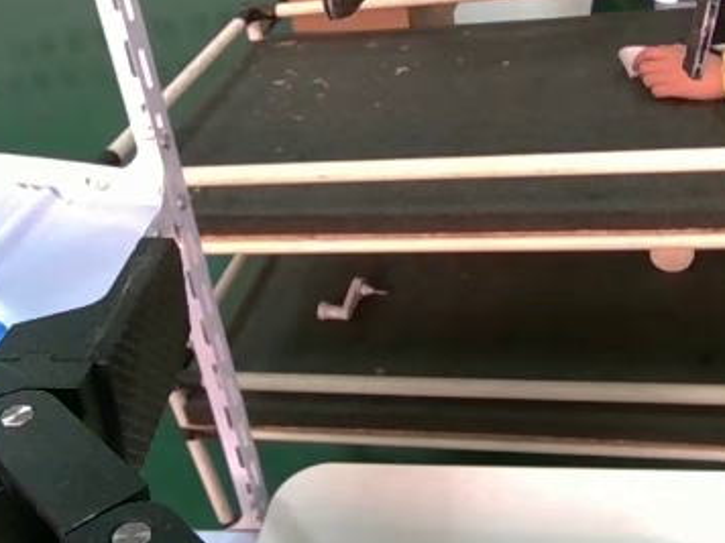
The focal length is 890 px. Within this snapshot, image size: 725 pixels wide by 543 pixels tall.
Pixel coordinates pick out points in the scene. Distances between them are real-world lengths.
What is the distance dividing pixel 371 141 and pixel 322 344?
37.5 centimetres

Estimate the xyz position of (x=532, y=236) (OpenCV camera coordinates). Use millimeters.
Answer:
(215, -44, 1106)

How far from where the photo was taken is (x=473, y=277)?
1.563 metres

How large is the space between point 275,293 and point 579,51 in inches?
26.57

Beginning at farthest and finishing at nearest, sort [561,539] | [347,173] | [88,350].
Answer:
1. [347,173]
2. [561,539]
3. [88,350]

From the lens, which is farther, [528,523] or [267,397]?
[267,397]

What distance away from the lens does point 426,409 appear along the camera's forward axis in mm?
1367

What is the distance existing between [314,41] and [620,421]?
2.958 feet

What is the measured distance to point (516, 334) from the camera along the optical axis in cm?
143.0

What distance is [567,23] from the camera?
1.549m

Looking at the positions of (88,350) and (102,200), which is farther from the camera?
(102,200)

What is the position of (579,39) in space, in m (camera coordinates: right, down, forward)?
(0.373, -0.399, 1.483)

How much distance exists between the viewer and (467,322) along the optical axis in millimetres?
1471

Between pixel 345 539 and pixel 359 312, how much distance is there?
800mm

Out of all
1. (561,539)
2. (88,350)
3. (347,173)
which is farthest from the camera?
(347,173)

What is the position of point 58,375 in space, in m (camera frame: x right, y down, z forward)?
(-0.040, 0.013, 0.119)

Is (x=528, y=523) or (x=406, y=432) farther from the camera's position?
(x=406, y=432)

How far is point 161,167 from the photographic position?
726mm

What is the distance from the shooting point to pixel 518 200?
43.59 inches

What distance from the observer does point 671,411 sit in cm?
131.0

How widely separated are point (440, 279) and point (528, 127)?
1.316ft

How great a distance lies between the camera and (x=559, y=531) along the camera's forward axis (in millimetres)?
727

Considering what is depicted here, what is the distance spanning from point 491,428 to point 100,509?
1266 mm
